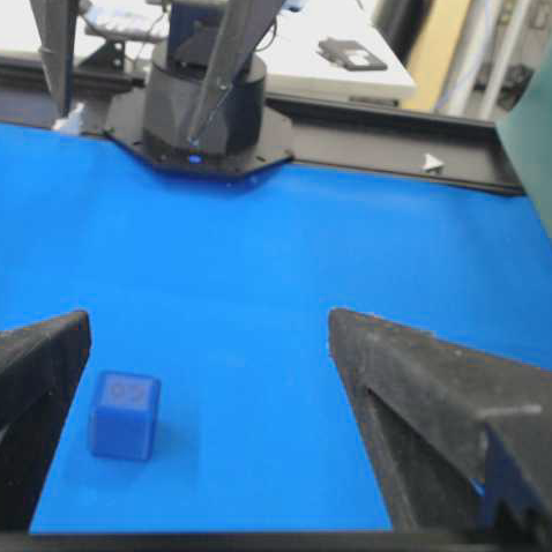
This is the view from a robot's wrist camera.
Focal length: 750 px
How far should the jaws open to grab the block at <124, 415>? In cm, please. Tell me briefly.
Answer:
Edge to edge, the block at <124, 415> spans 3.7 cm.
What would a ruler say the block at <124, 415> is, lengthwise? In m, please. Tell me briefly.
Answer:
The overall length of the block at <124, 415> works out to 0.054 m.
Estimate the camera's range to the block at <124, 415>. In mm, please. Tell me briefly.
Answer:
The block at <124, 415> has a depth from the camera of 441 mm.
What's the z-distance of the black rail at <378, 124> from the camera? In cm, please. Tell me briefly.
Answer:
In this image, the depth of the black rail at <378, 124> is roughly 91.8 cm.
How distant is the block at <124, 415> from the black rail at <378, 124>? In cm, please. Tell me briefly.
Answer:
The distance separating the black rail at <378, 124> and the block at <124, 415> is roughly 60.2 cm.
